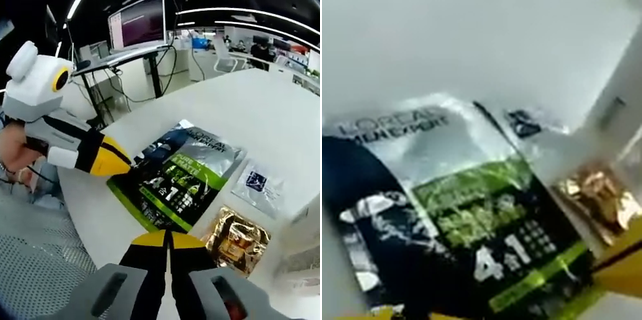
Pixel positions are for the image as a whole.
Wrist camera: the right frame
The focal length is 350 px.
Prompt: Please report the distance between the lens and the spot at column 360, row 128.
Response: Roughly 18.4 cm

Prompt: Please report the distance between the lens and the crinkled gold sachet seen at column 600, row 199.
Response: Roughly 21.9 cm

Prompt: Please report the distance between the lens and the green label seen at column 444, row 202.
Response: Roughly 16.9 cm

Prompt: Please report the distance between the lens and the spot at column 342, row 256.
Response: Roughly 13.3 cm

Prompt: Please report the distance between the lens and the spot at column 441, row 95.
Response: Roughly 23.2 cm

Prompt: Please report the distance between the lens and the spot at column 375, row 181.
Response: Roughly 16.2 cm

